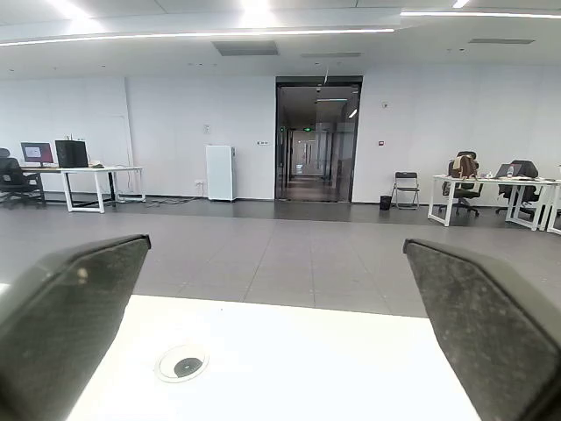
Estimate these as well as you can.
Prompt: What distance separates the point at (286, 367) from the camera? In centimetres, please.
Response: Roughly 29.9 cm.

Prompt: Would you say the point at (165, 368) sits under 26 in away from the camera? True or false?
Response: true

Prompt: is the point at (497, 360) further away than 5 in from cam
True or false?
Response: false

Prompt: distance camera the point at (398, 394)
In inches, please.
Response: 10.7 in, roughly.

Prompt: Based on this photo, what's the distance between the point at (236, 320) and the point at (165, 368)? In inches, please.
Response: Best guess: 4.5 in.

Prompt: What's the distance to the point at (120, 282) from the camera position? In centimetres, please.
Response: I'd estimate 8.1 cm.

